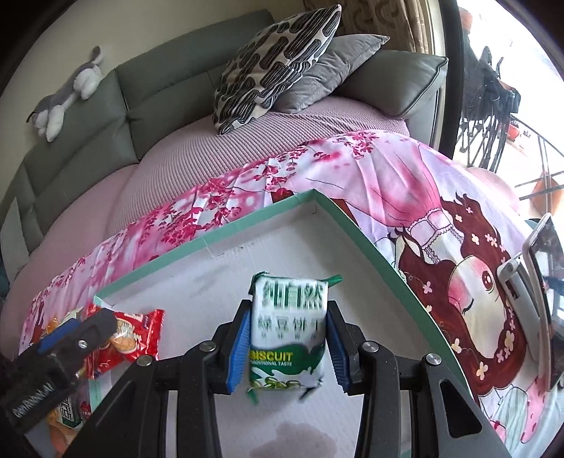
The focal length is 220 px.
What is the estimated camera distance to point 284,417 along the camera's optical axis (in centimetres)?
11.4

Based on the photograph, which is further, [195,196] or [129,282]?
[195,196]

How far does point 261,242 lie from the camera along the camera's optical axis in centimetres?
21.8

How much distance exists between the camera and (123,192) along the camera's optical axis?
43.4cm

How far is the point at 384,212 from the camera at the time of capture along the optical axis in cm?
21.1

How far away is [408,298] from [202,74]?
1.002 meters

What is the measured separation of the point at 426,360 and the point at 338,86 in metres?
0.645

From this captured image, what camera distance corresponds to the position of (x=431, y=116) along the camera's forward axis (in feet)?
1.437

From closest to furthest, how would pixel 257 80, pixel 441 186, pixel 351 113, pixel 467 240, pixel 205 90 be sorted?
pixel 467 240 < pixel 441 186 < pixel 257 80 < pixel 351 113 < pixel 205 90

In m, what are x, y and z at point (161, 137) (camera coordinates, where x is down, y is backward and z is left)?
(-0.445, -0.678, 0.494)

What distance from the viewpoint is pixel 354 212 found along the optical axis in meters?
0.220

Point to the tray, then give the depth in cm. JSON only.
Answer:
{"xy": [353, 229], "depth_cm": 17.5}

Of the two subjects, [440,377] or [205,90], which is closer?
[440,377]

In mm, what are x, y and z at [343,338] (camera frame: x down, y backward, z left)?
(38, -84, -24)

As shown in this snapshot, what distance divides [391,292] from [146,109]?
1.003m

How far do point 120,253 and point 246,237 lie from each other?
0.221 meters

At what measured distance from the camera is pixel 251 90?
0.384 metres

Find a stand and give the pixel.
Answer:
[526,310]

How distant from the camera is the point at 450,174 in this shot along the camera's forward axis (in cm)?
22.8
